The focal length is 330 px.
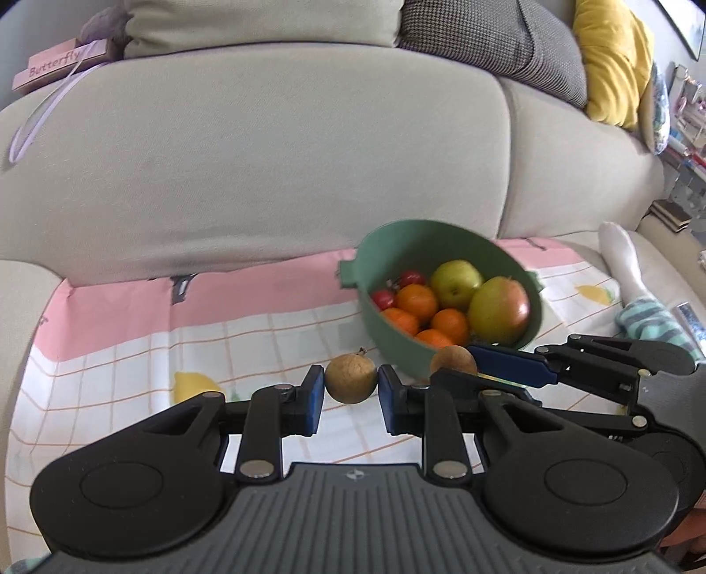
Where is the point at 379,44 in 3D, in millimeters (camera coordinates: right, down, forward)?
(40, -383, 397)

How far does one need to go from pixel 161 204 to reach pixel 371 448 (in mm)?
362

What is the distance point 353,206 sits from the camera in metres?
0.44

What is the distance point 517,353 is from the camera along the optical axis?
0.521ft

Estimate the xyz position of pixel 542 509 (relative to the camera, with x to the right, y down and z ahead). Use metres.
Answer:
(0.034, 0.039, 0.043)

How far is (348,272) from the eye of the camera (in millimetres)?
282

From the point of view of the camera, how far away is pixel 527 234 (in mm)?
591

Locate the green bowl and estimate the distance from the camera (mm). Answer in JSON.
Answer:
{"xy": [380, 261], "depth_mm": 360}

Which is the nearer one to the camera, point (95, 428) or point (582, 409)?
point (95, 428)

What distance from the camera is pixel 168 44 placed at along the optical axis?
11.17 inches

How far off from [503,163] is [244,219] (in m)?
0.43

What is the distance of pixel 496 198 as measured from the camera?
525mm

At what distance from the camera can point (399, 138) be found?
41.9cm

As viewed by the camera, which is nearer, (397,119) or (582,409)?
(582,409)

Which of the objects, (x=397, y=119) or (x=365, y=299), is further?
(x=397, y=119)

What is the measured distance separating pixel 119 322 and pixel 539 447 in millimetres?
400

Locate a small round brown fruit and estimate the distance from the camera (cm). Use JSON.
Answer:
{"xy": [351, 383], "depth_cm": 13.6}

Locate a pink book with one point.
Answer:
[58, 66]

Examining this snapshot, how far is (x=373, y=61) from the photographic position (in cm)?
37.7

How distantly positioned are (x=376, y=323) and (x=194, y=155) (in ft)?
0.96
